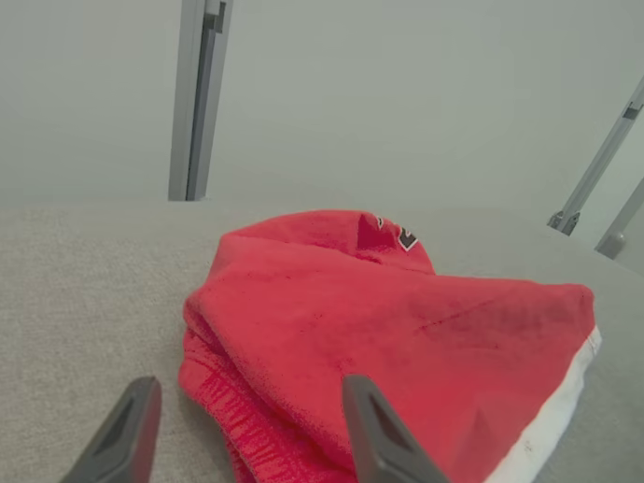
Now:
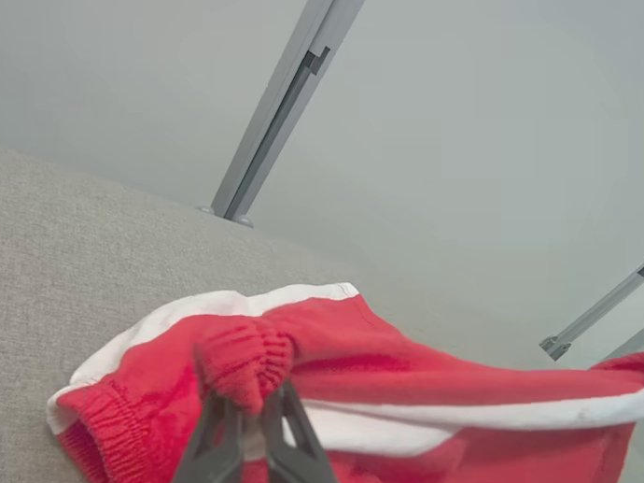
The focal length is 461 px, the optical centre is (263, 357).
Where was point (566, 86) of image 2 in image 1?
out of view
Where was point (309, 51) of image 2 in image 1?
[206, 13]
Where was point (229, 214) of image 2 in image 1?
[189, 193]
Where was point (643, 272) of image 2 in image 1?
[629, 114]
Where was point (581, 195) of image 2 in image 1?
[535, 56]
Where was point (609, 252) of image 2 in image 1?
[586, 105]
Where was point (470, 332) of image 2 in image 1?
[454, 226]
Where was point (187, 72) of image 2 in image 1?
[94, 76]
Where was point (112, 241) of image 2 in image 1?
[52, 252]
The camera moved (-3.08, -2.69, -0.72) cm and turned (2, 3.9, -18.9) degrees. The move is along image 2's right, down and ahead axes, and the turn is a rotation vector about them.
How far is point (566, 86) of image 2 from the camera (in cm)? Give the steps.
Same point in image 1: out of view, so can't triangulate
Depth by eye ≈ 70.8 cm
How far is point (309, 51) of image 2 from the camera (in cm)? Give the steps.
Same point in image 1: (206, 13)
Lens distortion: too large to triangulate
Depth by eye ≈ 60.0 cm
